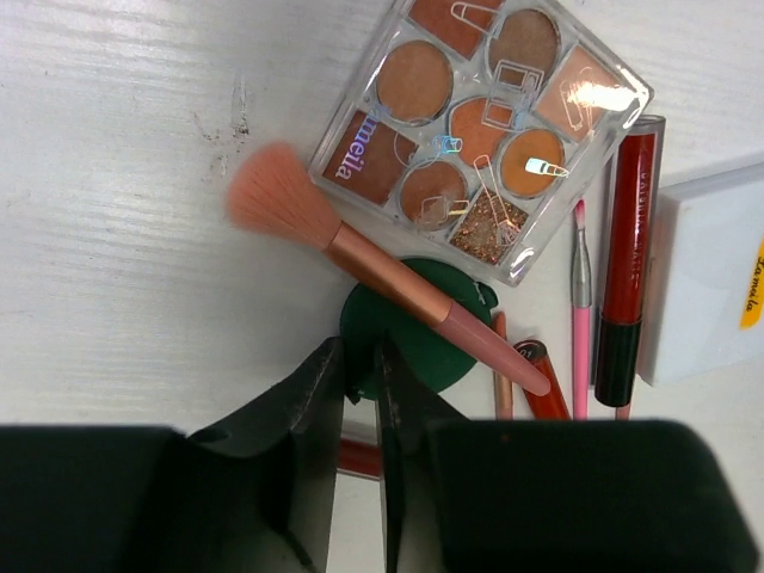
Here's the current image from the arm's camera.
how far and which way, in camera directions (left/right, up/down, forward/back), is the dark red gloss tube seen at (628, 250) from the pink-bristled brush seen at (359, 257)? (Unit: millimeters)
83 to the right; 4 up; 26 forward

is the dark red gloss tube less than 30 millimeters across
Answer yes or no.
Yes

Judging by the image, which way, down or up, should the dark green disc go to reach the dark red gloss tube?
up

